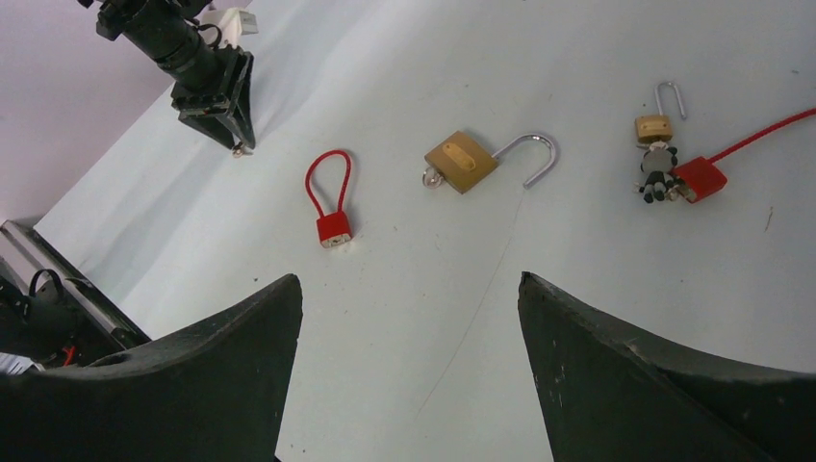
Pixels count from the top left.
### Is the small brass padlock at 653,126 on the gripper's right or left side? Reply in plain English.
Relative to the end effector, the small brass padlock at 653,126 falls on the right.

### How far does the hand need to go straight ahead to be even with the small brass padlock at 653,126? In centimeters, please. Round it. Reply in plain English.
Counting only the direction the gripper points, the small brass padlock at 653,126 is ahead of the jaw tips by 26 centimeters.

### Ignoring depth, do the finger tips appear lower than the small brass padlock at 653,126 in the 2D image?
Yes.

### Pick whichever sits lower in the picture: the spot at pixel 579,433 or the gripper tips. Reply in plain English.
The spot at pixel 579,433 is lower in the picture.

